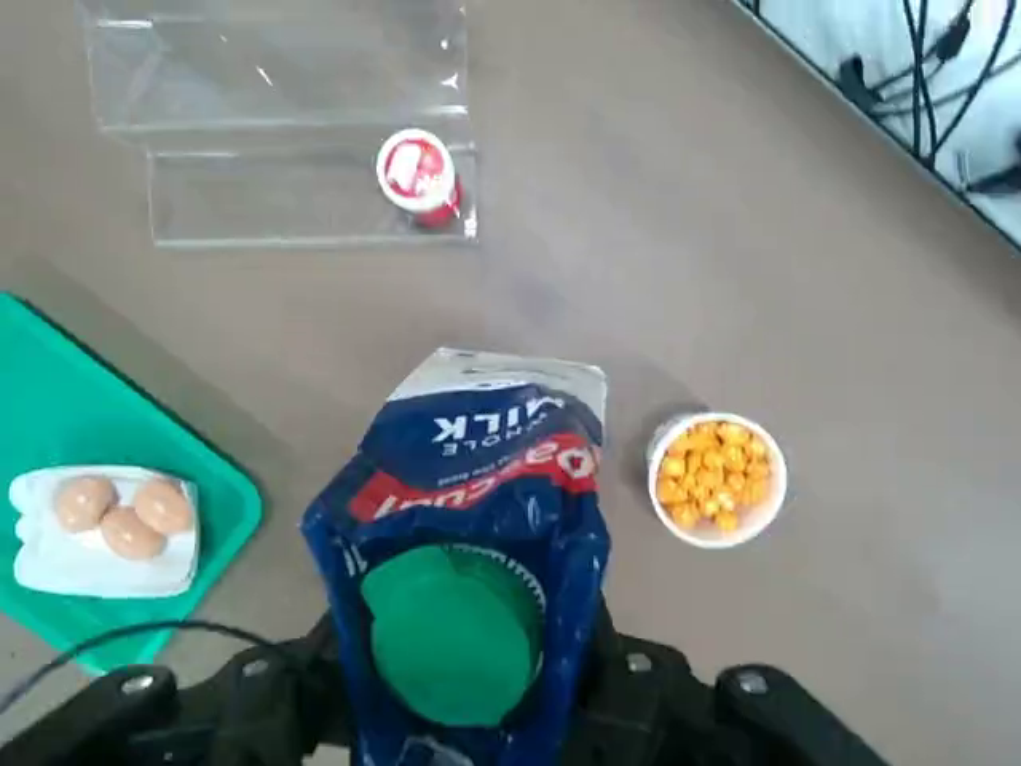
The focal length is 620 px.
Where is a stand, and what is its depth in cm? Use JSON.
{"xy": [278, 128], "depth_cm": 55.3}
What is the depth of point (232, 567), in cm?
61.5
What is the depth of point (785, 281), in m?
0.56
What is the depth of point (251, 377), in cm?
58.8
